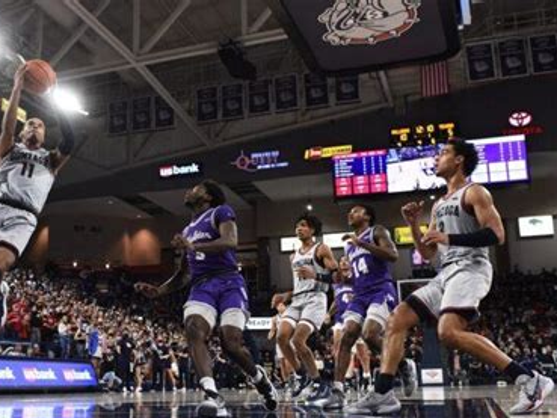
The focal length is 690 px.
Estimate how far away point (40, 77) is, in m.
5.270
